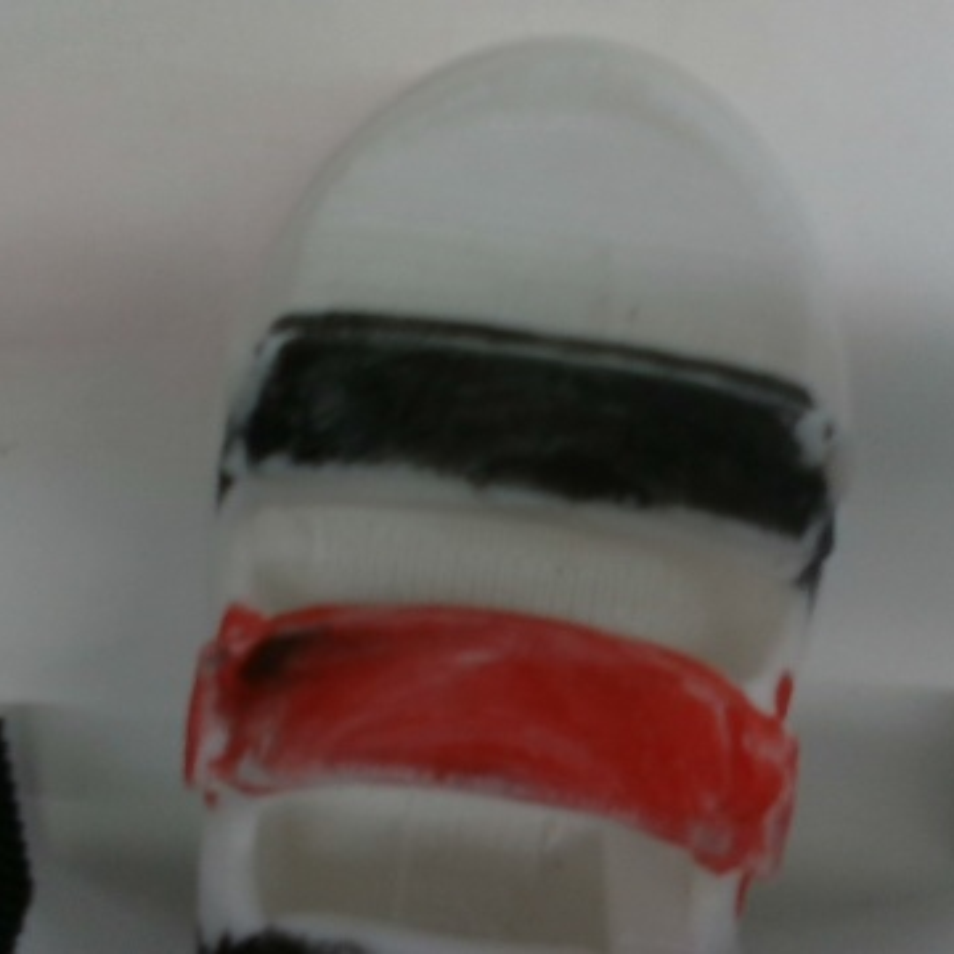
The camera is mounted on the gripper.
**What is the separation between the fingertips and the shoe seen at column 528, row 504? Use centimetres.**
4.4 centimetres

